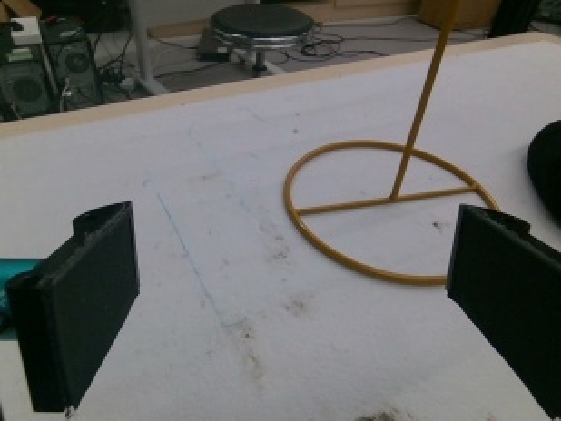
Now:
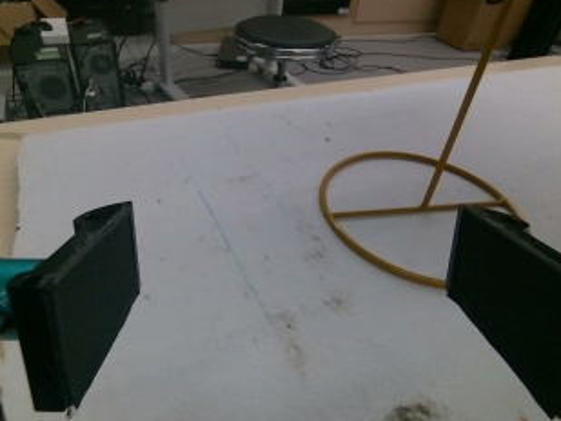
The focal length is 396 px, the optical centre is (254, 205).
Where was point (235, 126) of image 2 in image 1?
[198, 122]
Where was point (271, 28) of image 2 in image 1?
[247, 17]
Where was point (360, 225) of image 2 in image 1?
[326, 222]
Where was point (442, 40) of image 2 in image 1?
[423, 22]
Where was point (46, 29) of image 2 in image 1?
[16, 30]
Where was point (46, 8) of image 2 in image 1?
[18, 7]
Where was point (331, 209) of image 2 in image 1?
[295, 206]
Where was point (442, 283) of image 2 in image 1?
[410, 280]
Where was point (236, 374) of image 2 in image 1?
[189, 392]
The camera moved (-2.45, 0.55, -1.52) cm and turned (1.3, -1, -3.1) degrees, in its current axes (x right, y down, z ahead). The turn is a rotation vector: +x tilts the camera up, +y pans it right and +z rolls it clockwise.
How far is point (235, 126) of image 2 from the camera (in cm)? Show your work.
Match in image 1: (198, 122)
Lens distortion: small
Corrected for the turn = (198, 122) rotated by (-1.3, 1, 3.1) degrees = (210, 129)
Parallax in x = 210 - 235 = -25 px
Pixels from centre = 210 - 254 = -44 px
Depth = (focal length * move right - pixels from centre * move ahead) / parallax = (396 * (-2.45) - (-44) * (-1.52)) / (-25) = (-970.2 - 66.88) / (-25) = -1037.08 / (-25) = 41.5 cm
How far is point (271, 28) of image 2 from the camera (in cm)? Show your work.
Match in image 1: (247, 17)
Lens distortion: small
Corrected for the turn = (247, 17) rotated by (-1.3, 1, 3.1) degrees = (264, 28)
Parallax in x = 264 - 271 = -7 px, too small to triangulate
Estimated depth ≈ 122.5 cm
